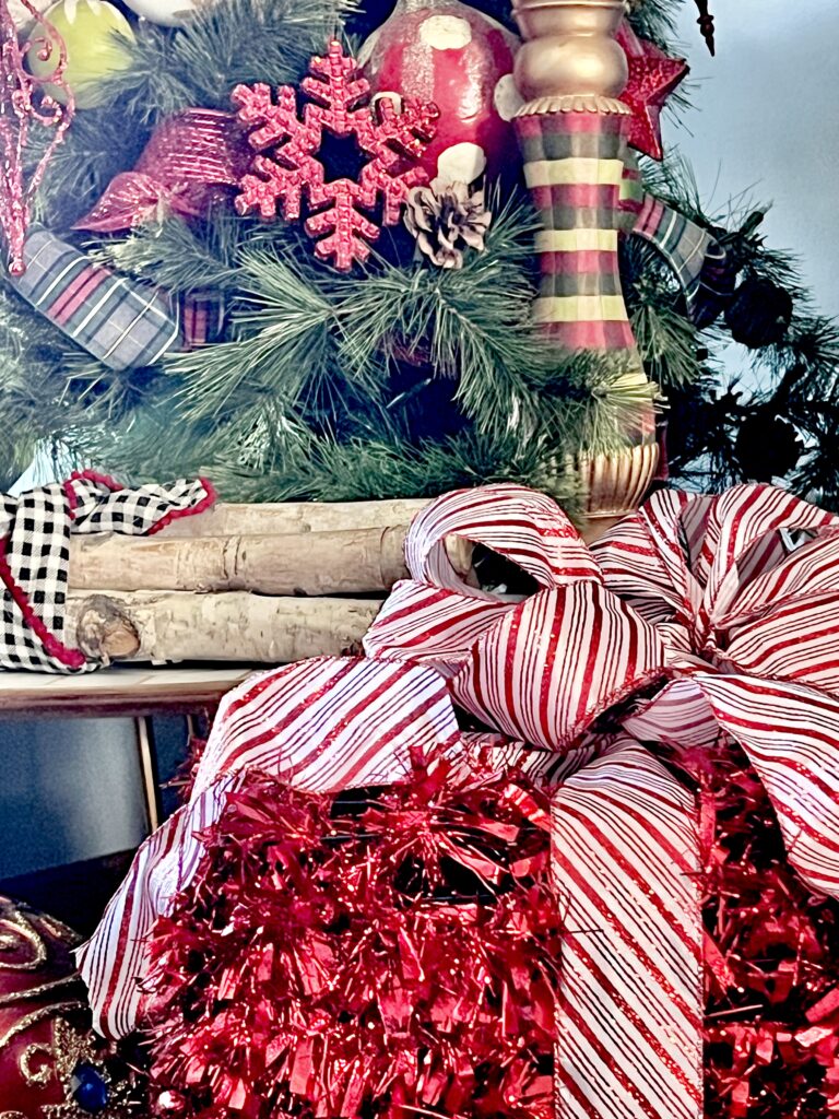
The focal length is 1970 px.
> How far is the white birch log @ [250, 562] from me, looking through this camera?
About 1.058 m.
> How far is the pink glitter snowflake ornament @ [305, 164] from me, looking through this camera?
About 1.127 m.
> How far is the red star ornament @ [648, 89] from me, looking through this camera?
About 1.134 m.
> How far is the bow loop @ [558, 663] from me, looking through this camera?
About 0.820 m.
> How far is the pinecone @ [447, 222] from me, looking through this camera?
About 1.118 m.
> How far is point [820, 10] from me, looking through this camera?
About 1.121 m.
